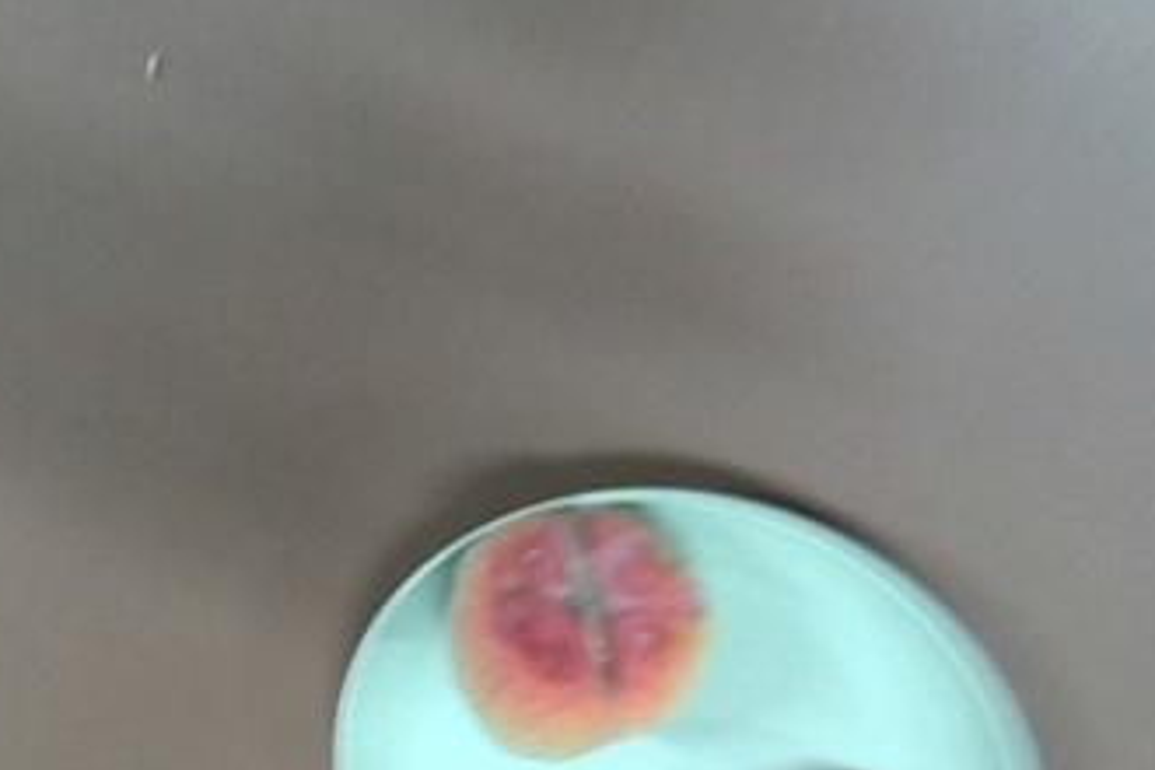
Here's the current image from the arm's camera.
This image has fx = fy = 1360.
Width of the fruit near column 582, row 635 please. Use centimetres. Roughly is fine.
Approximately 7 centimetres.
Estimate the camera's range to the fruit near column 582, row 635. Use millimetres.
Approximately 383 millimetres.
